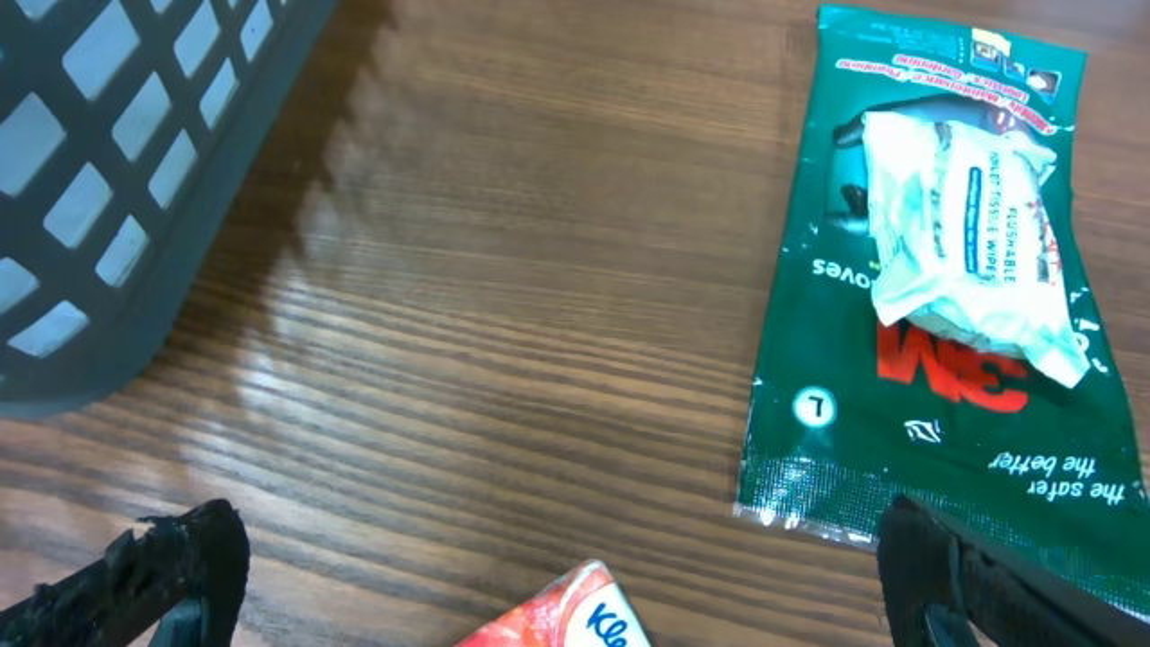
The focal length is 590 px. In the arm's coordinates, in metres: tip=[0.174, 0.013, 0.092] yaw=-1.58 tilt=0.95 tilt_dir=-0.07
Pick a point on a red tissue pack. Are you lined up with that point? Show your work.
Red tissue pack: pixel (575, 617)
Spot straight below the gripper: (543, 582)
Gap right in the picture ≈ 0.010 m
Gap up in the picture ≈ -0.010 m
Picture right, in the arm's axes = (cos(yaw), sin(yaw)) = (cos(-1.58), sin(-1.58)) = (-0.009, -1.000)
Picture up, in the arm's axes = (-sin(yaw), cos(yaw)) = (1.000, -0.009)
Move = gap right × picture right + gap up × picture up = 0.010 × (-0.009, -1.000) + (-0.010) × (1.000, -0.009) = (-0.010, -0.010) m
Goal = tip + move = (0.174, 0.013) + (-0.010, -0.010) = (0.164, 0.003) m
Length of the move = √((-0.010)² + (-0.010)²) = 0.014 m
Lined up (within 0.02 m)? 0.014 < 0.02, so yes
